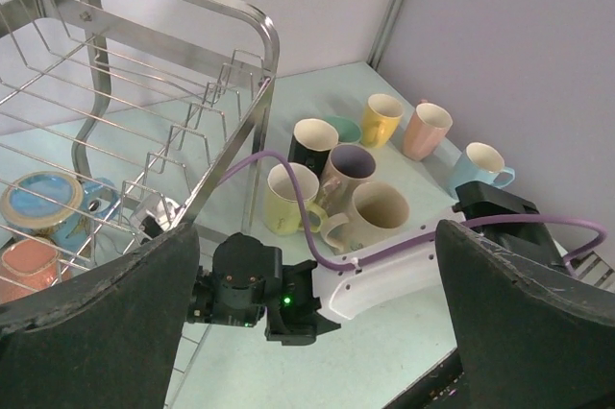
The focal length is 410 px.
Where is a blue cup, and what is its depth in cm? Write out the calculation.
Position in the image: (49, 221)
Endpoints: (45, 237), (70, 176)
Size in pixels = √((70 − 45)² + (237 − 176)²) = 66 px
Actual size ≈ 7.8 cm
Depth = focal length × actual size ÷ size in pixels = 410 × 7.8 ÷ 66 = 48.5 cm
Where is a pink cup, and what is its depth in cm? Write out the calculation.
Position in the image: (431, 121)
Endpoints: (413, 159), (438, 105)
Size in pixels = √((438 − 413)² + (159 − 105)²) = 60 px
Actual size ≈ 12.7 cm
Depth = focal length × actual size ÷ size in pixels = 410 × 12.7 ÷ 60 = 86.8 cm
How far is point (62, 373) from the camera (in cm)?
7.1
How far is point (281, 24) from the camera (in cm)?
90.5
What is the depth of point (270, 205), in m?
0.661
